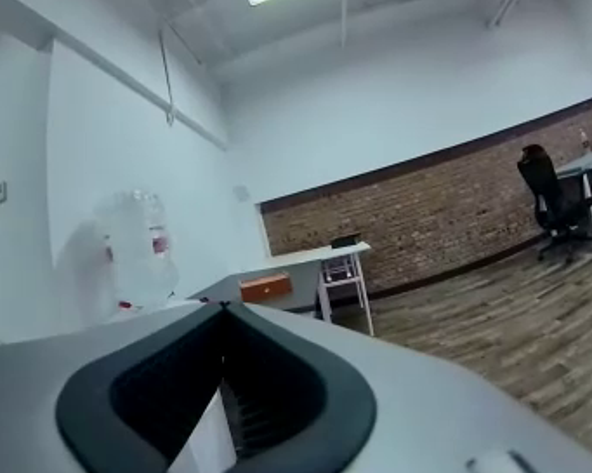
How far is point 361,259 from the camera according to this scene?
2.883m

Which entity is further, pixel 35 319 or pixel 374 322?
pixel 374 322

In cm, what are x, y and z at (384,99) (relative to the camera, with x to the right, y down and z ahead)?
(100.9, -140.5, 260.3)

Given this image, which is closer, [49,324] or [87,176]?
[49,324]

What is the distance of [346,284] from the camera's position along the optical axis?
2915 mm

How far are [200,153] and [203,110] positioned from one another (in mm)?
500

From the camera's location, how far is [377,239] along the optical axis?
2.847 meters

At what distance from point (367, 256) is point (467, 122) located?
1.779 meters

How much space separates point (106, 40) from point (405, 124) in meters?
2.752

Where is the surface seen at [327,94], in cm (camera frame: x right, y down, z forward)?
(40.0, -152.5, 266.4)

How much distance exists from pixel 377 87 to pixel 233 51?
5.372 ft

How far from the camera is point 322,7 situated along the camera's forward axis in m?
2.108

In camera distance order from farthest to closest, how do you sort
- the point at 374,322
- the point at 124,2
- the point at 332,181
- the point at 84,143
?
1. the point at 332,181
2. the point at 374,322
3. the point at 124,2
4. the point at 84,143

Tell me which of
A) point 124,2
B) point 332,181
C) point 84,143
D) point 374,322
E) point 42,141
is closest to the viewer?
point 42,141

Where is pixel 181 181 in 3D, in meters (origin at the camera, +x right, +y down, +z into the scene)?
(-0.766, -0.357, 1.628)

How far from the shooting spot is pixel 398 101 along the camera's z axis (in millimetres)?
2586

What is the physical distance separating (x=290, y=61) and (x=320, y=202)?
1687mm

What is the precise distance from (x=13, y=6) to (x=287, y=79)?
2702 millimetres

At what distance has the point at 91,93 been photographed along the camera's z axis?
2.841 feet

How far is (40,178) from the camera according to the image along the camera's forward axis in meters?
0.638

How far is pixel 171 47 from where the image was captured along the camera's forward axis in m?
1.659

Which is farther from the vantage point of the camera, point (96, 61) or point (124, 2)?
point (124, 2)

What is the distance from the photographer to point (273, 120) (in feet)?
9.048
